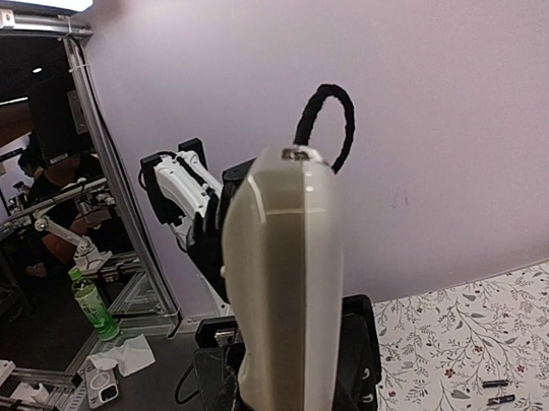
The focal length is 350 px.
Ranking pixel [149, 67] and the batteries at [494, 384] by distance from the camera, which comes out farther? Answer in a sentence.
Checking pixel [149, 67] against the batteries at [494, 384], the farther from the camera turns out to be pixel [149, 67].
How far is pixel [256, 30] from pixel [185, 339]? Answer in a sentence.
distance from pixel [256, 30] to pixel [185, 339] is roughly 686 mm
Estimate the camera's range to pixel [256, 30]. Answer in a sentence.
The distance from the camera to pixel [256, 30] is 588 mm.
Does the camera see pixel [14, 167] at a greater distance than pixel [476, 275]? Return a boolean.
True
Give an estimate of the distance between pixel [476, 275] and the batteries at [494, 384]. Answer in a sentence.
Taking depth into account, pixel [476, 275] and the batteries at [494, 384] are 358 mm apart.
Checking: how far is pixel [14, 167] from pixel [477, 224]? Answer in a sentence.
The real-world distance between pixel [14, 167] and pixel [477, 224] is approximately 4375 mm.
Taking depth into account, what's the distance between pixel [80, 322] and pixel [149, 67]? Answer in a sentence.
The straight-line distance between pixel [80, 322] and pixel [149, 67] is 2522 mm.
